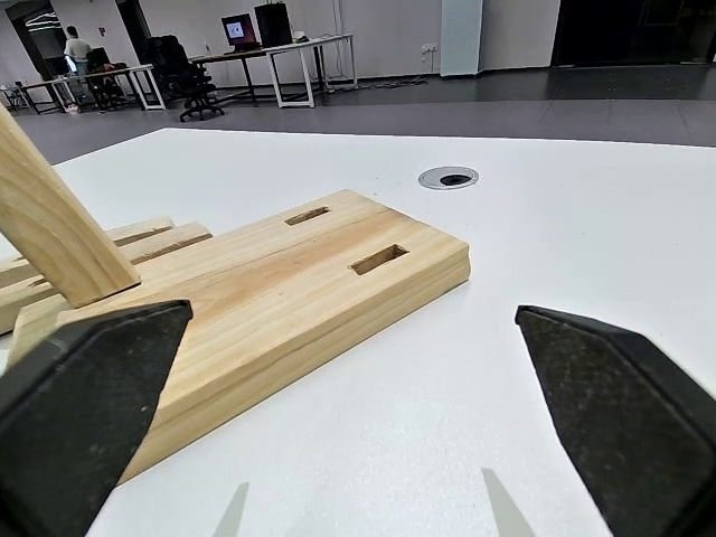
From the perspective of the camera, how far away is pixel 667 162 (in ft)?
1.006

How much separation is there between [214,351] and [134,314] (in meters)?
0.086

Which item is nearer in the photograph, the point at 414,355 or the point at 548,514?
the point at 548,514

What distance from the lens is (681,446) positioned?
4.9 centimetres

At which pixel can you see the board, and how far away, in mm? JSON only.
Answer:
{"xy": [281, 291], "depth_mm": 186}

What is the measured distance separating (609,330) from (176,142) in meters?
0.729

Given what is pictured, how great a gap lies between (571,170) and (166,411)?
0.369 meters

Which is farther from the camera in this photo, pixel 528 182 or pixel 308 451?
pixel 528 182

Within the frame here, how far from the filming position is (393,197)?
324 millimetres

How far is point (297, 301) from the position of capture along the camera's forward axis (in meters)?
0.178

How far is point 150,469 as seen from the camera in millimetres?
142

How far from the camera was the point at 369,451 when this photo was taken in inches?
5.37

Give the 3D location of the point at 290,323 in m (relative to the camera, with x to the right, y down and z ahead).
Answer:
(-0.032, 0.017, 0.166)

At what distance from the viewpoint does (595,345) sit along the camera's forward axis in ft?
0.221

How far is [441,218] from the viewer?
0.917 ft

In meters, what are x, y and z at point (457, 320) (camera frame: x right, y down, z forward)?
(0.055, 0.018, 0.187)

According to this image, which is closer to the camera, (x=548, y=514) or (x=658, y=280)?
(x=548, y=514)

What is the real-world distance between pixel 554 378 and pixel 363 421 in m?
0.087
